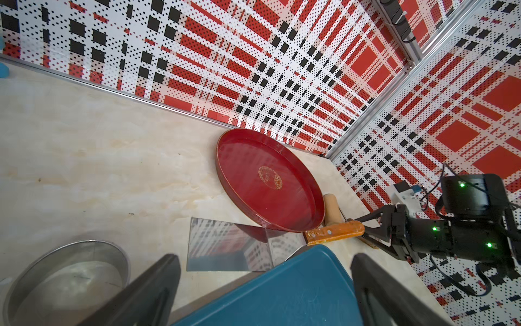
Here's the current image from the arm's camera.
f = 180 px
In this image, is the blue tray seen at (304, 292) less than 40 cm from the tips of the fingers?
yep

